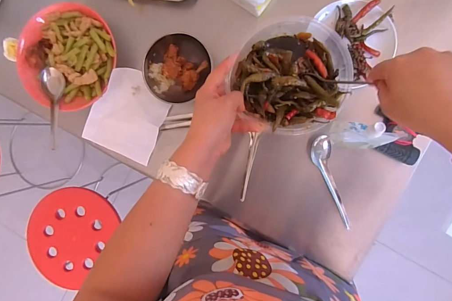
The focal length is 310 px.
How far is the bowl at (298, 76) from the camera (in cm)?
43.4
